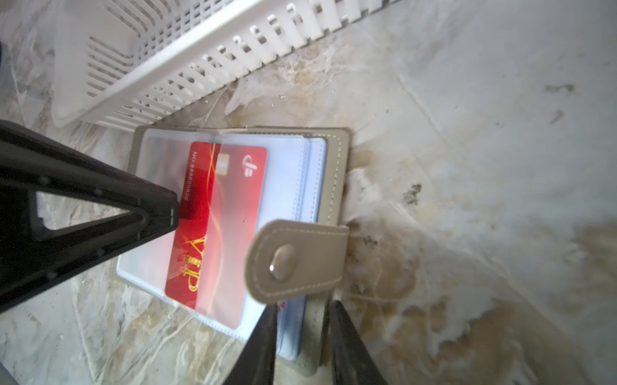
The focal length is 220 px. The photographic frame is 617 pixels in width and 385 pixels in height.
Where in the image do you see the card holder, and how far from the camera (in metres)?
(334, 173), 0.100 metres

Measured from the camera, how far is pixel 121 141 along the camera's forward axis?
0.180 metres

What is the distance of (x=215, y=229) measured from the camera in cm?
11.7

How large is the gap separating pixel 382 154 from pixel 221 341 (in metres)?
0.125

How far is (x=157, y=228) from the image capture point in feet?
0.375

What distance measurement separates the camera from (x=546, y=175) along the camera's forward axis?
0.074 m

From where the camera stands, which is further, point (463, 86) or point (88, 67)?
point (88, 67)

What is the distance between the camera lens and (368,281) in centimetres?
9.3

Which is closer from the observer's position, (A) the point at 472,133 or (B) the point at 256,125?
(A) the point at 472,133

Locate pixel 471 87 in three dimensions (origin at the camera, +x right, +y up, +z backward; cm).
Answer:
(6.7, 3.9, -8.6)

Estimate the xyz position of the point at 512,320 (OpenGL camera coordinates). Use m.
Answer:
(0.071, -0.041, -0.074)

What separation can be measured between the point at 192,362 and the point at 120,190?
100mm

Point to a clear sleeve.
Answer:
[287, 173]

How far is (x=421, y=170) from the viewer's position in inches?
3.54

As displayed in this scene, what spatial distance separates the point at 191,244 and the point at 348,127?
0.105 meters

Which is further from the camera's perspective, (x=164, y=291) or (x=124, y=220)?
(x=164, y=291)

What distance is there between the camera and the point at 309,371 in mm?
95

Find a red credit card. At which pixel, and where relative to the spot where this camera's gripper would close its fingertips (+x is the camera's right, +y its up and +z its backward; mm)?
(220, 229), offset (-46, 31, -21)

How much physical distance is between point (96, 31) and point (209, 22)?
0.152 metres

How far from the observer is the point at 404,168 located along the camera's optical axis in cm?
9.3
